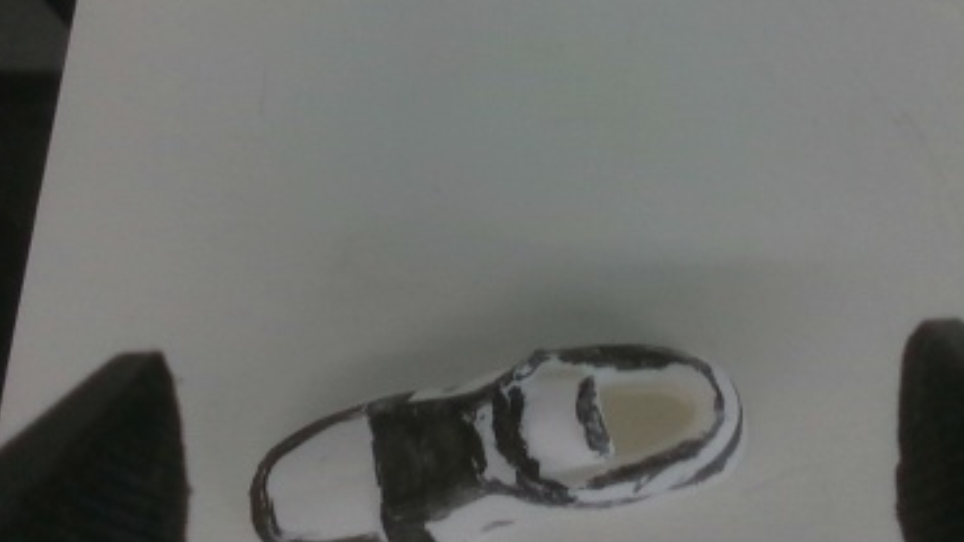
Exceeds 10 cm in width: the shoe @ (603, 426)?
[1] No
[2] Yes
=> 1
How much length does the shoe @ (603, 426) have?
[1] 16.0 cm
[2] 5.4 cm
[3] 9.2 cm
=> 1
